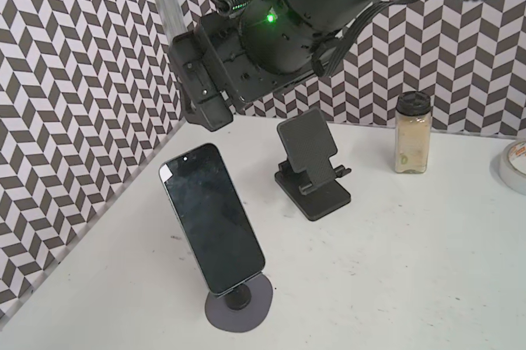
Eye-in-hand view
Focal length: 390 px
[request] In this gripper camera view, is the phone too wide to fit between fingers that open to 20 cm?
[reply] No.
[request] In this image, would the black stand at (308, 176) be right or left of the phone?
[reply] Right.
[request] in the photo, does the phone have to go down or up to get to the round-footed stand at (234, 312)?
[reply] Down.
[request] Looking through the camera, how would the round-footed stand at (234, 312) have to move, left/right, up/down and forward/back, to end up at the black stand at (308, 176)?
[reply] 10.1 cm right; 15.1 cm up; 6.1 cm forward.
